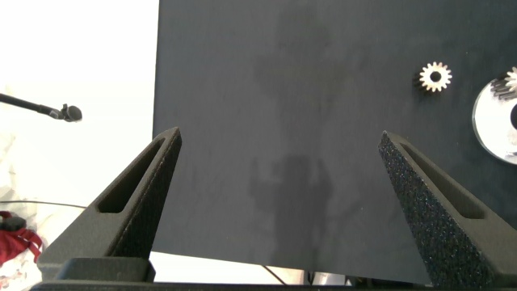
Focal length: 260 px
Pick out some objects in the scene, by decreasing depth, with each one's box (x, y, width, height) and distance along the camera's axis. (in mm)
1. small metal gear: [419, 61, 33, 31]; 377 mm
2. round metal disc: [473, 82, 44, 82]; 375 mm
3. small metal gear: [491, 66, 26, 34]; 359 mm

